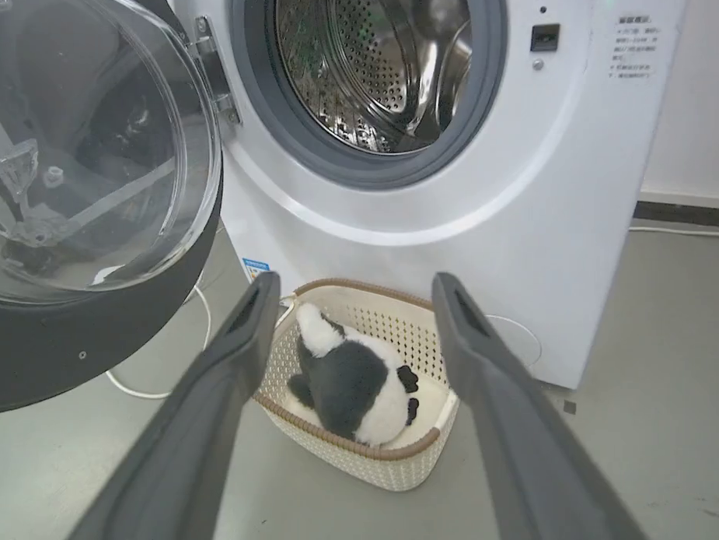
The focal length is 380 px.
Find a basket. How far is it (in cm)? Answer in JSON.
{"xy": [386, 313], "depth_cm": 60.4}
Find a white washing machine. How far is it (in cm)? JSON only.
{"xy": [403, 123], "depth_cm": 81.9}
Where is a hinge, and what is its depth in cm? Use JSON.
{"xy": [203, 45], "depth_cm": 50.0}
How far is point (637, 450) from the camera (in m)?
0.487
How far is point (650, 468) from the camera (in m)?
0.466
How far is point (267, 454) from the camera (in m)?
0.572
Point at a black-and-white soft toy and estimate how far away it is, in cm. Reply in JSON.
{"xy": [355, 382], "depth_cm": 50.8}
